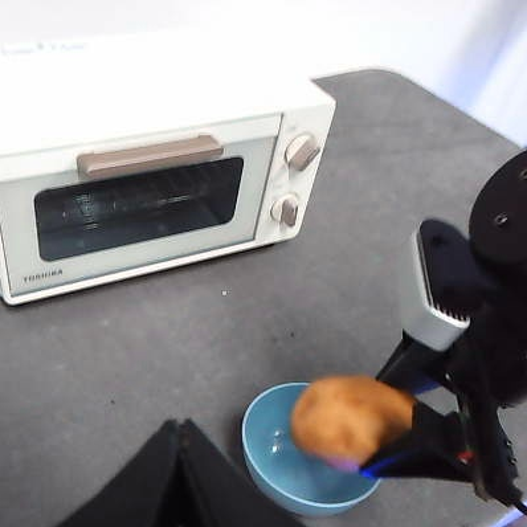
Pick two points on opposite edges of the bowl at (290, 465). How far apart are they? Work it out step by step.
Actual span ≈ 11.7 cm
Edges: (255, 398), (339, 513)
Apparent span = √((339 - 255)² + (513 - 398)²) = 142 px
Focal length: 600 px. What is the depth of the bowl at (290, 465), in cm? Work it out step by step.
Depth = focal length · actual span / apparent span = 600 · 11.7 / 142 = 49.4 cm
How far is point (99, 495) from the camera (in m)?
0.096
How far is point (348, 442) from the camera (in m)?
0.418
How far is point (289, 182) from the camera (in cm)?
66.5
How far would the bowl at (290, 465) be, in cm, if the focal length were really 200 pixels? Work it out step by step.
Depth = focal length · actual span / apparent span = 200 · 11.7 / 142 = 16.5 cm
